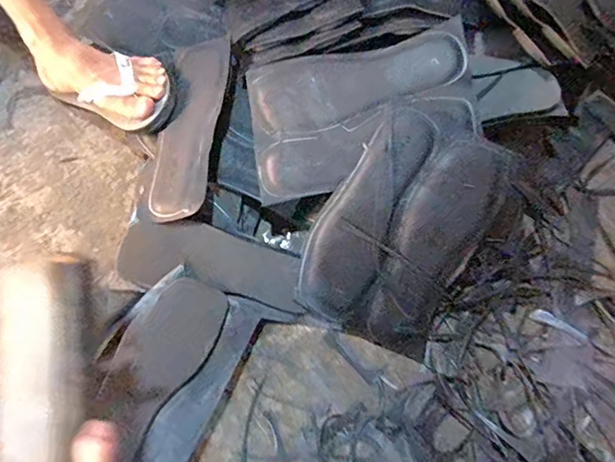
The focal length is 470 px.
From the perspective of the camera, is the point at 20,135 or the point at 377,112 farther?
the point at 20,135

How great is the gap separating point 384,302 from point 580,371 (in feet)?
0.805

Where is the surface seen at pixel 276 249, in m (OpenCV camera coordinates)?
(-0.040, 0.024, 0.604)

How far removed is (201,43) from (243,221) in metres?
0.257

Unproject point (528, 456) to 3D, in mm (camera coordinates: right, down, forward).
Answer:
(249, 254, 528)

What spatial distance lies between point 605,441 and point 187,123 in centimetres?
63.3

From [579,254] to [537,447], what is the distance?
10.25 inches

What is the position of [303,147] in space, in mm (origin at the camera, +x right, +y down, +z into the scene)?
(-5, -105, 586)

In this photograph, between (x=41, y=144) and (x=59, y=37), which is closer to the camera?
(x=59, y=37)

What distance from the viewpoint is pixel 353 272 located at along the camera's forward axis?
58.6cm

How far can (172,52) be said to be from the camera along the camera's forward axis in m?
0.669

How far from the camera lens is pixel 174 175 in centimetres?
60.1

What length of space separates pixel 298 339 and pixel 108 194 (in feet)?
1.117

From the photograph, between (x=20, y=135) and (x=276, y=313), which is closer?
(x=276, y=313)

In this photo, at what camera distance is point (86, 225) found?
25.88 inches

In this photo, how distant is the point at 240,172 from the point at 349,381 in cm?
30.3

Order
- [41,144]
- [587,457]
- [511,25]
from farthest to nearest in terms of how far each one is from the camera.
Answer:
[41,144] → [511,25] → [587,457]

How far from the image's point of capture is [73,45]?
63.4 cm

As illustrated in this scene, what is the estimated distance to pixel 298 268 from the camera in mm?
593

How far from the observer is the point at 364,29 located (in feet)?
1.964

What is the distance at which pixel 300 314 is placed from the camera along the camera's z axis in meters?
0.600

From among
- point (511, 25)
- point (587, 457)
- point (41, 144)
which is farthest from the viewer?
point (41, 144)

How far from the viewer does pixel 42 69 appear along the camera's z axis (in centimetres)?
66.9
